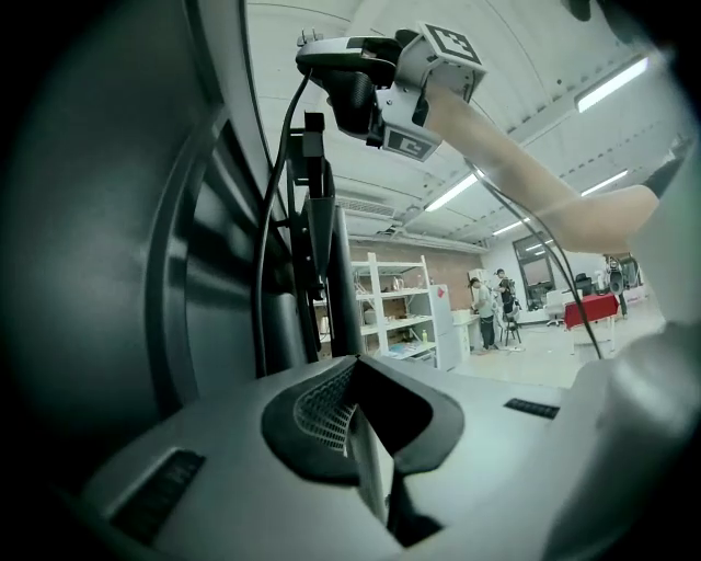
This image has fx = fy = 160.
(1) What distance is the surface at x=290, y=353 from the camera at? Give it in millimetres. Number only.
Solution: 164
(2) How much farther off is the surface at x=462, y=321 than the surface at x=325, y=322? Give it in millimetres. Number only.
Solution: 1032
(3) Which one is deeper in the image, the surface at x=295, y=321 or the surface at x=492, y=253?
Solution: surface at x=492, y=253
(4) Find the distance between the surface at x=251, y=366 and the camera. Give it in millimetres. Number only.
Solution: 119
(5) What distance is the surface at x=213, y=323 from the camera at? Give it in millimetres. Number only.
Solution: 83
